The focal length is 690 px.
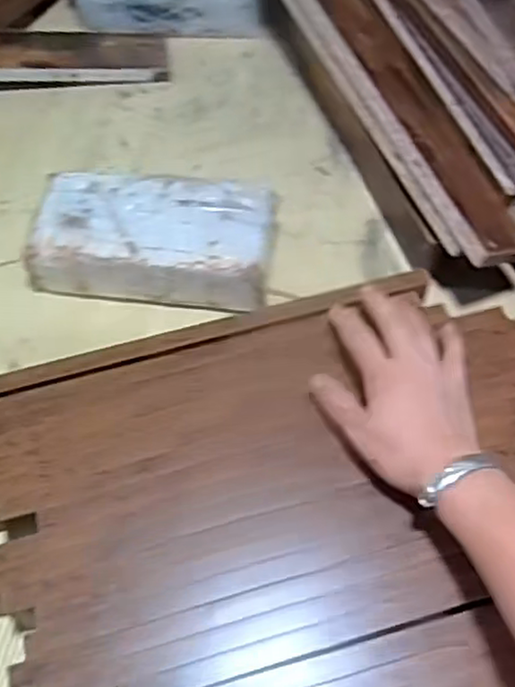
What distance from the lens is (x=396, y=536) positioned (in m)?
0.454

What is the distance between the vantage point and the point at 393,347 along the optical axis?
483 millimetres

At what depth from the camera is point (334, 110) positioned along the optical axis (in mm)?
742

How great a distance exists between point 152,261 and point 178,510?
0.219 metres

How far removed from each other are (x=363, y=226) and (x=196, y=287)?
0.614ft

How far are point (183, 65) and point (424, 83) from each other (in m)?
0.285

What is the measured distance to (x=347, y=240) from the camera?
666 mm

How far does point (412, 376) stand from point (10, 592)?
0.986 ft

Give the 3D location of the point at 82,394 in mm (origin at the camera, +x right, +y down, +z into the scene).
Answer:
(-129, 38, 505)

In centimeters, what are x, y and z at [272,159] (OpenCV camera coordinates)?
(1.6, -19.1, 72.4)

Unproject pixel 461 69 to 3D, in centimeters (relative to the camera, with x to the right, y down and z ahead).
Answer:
(17.9, -24.0, 61.1)

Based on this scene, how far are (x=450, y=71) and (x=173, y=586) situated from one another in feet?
1.634

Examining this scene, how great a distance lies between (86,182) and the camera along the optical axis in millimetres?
624

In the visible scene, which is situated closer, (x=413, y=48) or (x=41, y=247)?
(x=41, y=247)

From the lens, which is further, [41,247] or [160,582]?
[41,247]

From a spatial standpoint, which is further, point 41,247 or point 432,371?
point 41,247

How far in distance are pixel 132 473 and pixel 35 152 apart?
40.2 cm

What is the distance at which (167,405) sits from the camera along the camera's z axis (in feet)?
1.638

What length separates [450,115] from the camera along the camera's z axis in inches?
24.64

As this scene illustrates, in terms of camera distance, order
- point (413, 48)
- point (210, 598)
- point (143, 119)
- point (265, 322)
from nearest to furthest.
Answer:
1. point (210, 598)
2. point (265, 322)
3. point (413, 48)
4. point (143, 119)

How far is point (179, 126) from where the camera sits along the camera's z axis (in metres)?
0.746

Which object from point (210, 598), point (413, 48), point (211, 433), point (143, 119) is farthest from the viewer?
point (143, 119)

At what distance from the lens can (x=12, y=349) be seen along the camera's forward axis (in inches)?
23.49
